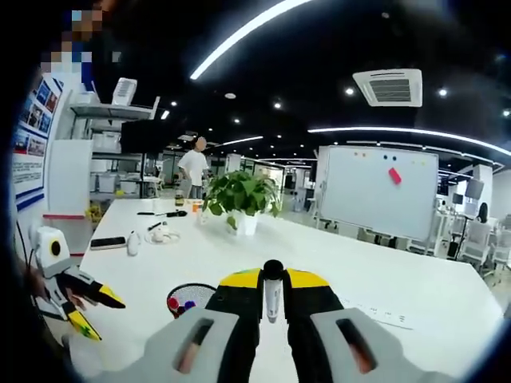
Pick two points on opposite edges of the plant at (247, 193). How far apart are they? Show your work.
Real size ≈ 32.9 cm
Endpoints: (208, 192), (277, 194)
Size in the image = √((277 − 208)² + (194 − 192)²) = 69 px
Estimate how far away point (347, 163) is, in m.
1.173
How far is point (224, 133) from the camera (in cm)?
491.3
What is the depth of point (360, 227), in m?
1.091
